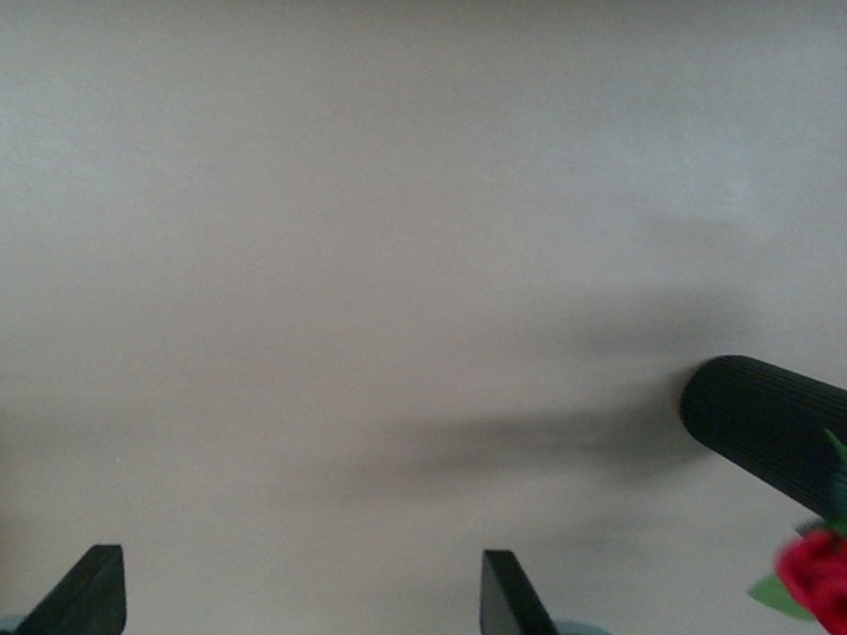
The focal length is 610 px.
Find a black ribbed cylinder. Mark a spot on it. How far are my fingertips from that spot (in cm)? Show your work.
Where the fingertips would meet: pixel (307, 562), depth ≈ 16.4 cm
Black ribbed cylinder: pixel (761, 415), depth ≈ 48.5 cm
Ahead = object depth - fingertip depth = 48.5 - 16.4 = 32.1 cm
Right of the fingertips ≈ 34.4 cm
Down from the fingertips ≈ 0.1 cm
Total distance = √(ahead² + right² + down²) = √(32.1² + 34.4² + 0.1²) = 47.1 cm
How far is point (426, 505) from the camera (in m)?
0.608
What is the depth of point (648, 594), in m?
0.636
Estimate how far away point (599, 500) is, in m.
0.612
